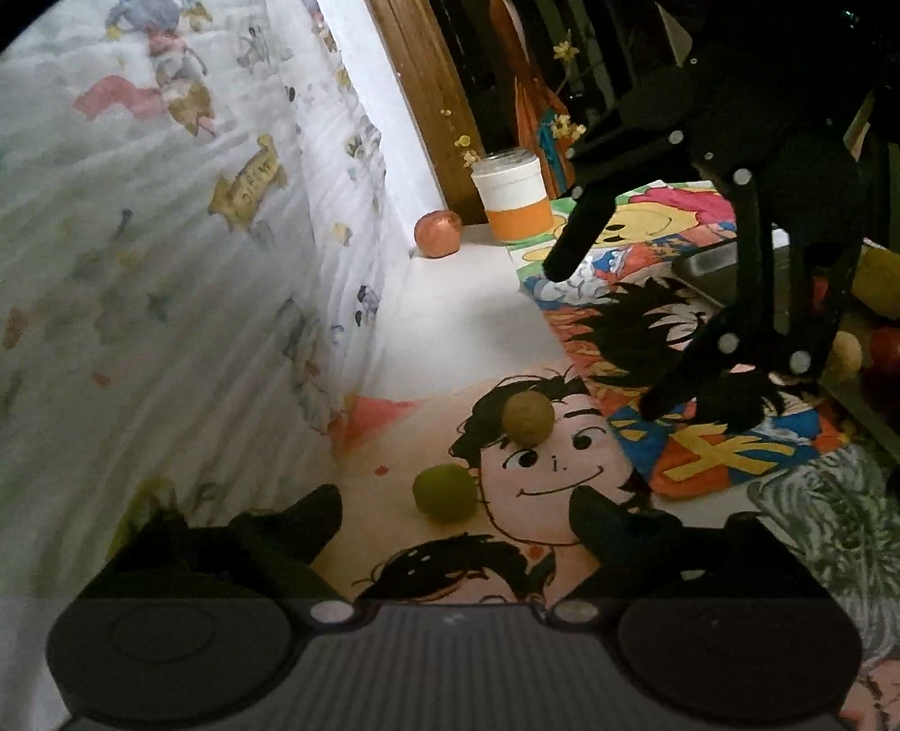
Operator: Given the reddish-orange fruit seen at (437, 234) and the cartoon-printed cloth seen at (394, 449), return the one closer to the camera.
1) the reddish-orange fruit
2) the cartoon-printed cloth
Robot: 2) the cartoon-printed cloth
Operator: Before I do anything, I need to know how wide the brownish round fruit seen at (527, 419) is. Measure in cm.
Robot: 2.6 cm
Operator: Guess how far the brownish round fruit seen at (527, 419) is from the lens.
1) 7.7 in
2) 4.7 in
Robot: 1) 7.7 in
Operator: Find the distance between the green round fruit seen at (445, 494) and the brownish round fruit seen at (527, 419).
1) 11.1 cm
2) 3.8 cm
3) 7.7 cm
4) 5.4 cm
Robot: 4) 5.4 cm
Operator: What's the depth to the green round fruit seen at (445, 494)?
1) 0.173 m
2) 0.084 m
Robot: 1) 0.173 m
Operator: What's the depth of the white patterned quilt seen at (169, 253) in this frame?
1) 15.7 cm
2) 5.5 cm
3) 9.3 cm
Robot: 3) 9.3 cm
